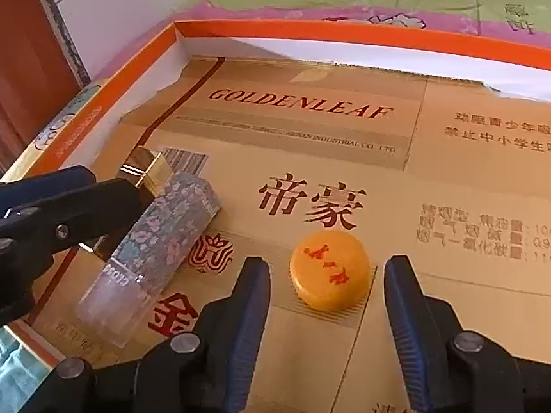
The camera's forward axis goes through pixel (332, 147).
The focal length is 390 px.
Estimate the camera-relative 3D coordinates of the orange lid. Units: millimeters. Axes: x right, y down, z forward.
0, 38, 137

